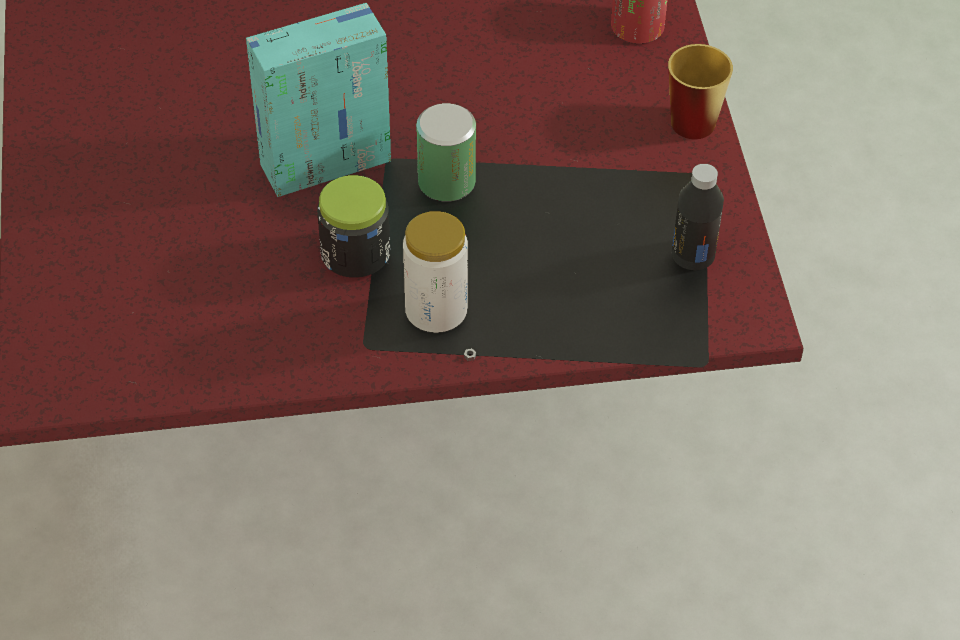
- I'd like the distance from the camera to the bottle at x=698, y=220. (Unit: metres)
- It's 2.34m away.
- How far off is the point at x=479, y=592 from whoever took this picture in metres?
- That's 3.06m.
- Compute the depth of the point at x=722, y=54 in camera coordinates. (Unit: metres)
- Estimated at 2.51m.
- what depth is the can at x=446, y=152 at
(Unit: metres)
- 2.41m, roughly.
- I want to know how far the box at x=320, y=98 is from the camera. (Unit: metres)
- 2.39m.
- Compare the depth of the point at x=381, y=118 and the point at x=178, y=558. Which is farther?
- My answer is the point at x=178, y=558.
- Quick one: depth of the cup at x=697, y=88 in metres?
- Its depth is about 2.47m.
